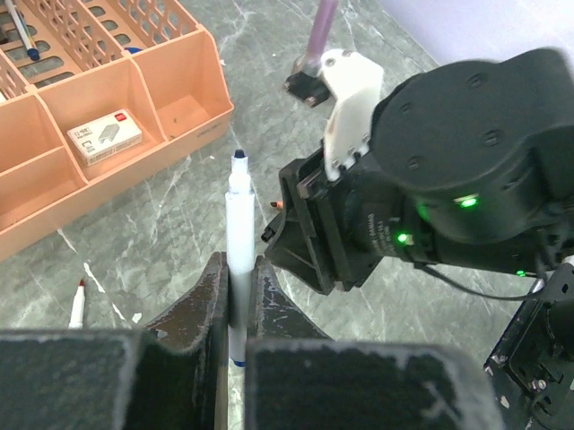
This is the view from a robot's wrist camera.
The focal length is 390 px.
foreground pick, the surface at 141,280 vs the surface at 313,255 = the surface at 313,255
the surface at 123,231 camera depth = 0.335 meters
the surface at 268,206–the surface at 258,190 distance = 0.020 meters
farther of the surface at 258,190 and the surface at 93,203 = the surface at 258,190
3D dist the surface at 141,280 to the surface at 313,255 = 0.155 meters
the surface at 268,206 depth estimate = 0.402 meters
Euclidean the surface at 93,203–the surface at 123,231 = 0.035 meters
